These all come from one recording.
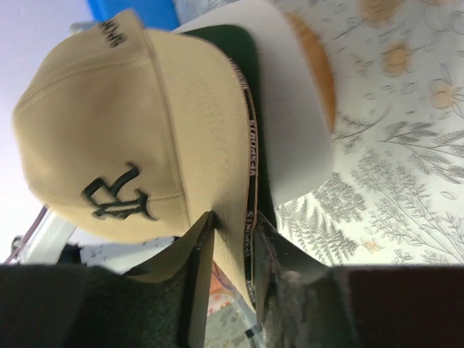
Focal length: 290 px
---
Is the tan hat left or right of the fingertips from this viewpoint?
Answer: left
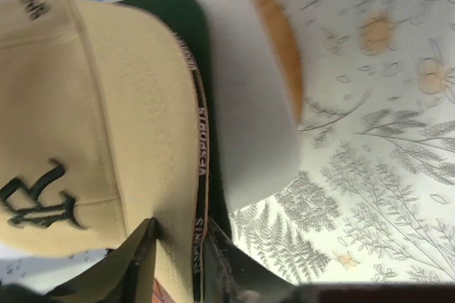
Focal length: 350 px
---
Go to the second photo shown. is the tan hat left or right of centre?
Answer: left
